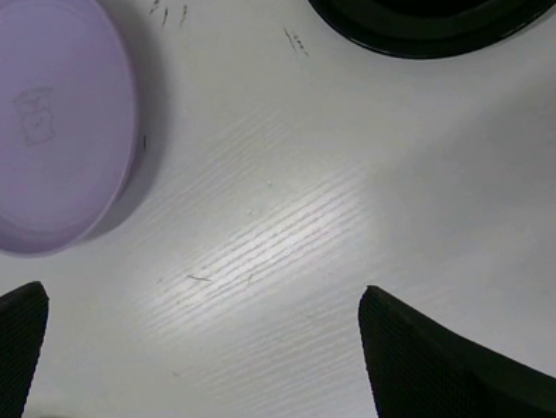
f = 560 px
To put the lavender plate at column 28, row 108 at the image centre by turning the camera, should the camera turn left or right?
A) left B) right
A)
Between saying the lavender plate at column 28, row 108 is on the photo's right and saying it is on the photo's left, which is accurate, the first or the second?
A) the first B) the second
B)
